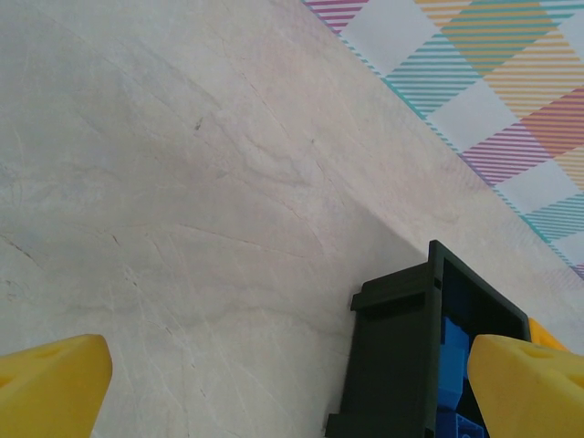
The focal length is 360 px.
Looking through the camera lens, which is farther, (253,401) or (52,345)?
(253,401)

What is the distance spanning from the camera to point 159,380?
0.19 meters

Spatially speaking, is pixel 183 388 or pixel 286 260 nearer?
pixel 183 388

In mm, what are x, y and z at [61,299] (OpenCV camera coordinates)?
(-112, 39, 176)

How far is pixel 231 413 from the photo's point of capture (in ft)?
0.66

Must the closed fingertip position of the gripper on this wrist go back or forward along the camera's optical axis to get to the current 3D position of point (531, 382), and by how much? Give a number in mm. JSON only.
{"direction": "back", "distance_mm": 22}

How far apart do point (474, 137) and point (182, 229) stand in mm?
475

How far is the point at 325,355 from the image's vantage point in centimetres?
25.5

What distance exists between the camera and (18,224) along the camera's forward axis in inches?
6.99

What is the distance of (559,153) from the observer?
511 mm

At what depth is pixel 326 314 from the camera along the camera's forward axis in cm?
26.9

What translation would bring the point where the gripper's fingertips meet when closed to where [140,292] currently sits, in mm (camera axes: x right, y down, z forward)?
(-82, 5, 106)

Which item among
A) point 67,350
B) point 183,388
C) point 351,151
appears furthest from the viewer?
point 351,151

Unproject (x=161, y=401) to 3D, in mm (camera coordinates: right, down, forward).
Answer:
(-65, 94, 185)

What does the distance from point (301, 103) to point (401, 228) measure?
0.16 meters

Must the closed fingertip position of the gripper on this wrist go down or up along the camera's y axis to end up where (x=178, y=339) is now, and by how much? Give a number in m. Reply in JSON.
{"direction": "down", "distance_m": 0.032}

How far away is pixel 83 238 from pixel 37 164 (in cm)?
4.7

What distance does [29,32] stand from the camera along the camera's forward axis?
8.57 inches

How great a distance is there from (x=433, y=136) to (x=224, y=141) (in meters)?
0.34

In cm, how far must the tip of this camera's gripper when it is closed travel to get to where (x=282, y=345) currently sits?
15.3

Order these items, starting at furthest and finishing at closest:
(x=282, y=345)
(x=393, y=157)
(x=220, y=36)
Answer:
(x=393, y=157) → (x=220, y=36) → (x=282, y=345)

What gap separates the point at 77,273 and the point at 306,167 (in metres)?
0.20

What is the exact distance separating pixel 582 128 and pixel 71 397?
619 millimetres

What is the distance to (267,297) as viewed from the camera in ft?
0.81

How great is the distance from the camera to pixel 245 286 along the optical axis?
0.785 ft

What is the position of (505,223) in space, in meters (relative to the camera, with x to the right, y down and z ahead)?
(0.329, 0.004, 0.533)

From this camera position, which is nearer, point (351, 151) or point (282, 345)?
point (282, 345)
